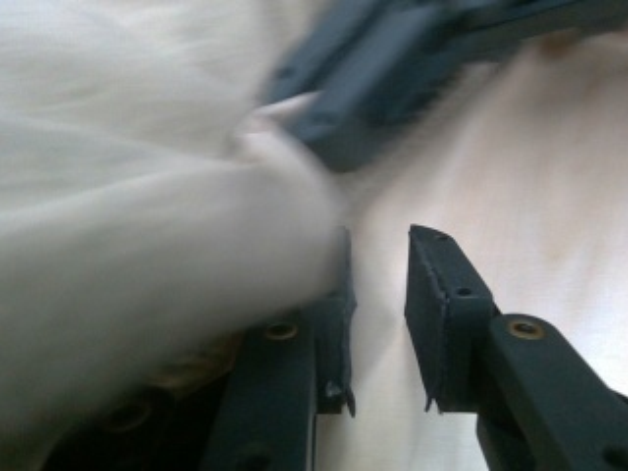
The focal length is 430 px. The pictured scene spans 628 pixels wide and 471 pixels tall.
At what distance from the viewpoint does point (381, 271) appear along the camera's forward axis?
0.102 meters

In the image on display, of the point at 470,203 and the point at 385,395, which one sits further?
the point at 470,203

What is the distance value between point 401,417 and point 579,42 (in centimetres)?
17.7

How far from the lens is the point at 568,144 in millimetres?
152

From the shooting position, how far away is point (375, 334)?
0.095 m

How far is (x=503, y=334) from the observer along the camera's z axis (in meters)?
0.065

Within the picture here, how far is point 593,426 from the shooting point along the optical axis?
0.155ft

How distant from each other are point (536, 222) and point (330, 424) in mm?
93

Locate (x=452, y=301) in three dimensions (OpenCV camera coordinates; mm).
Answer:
(23, 11, 68)

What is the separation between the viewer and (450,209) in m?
0.123

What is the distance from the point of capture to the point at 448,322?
69 mm

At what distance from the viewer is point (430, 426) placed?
91 millimetres

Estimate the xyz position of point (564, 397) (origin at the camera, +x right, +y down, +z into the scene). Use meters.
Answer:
(0.032, 0.021, 0.052)

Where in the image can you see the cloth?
[101,224]

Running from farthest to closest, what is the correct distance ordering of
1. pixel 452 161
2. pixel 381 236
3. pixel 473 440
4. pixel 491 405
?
pixel 452 161, pixel 381 236, pixel 473 440, pixel 491 405

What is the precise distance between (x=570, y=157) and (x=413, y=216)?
0.075m

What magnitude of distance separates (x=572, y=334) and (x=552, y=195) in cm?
5.5

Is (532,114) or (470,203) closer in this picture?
(470,203)
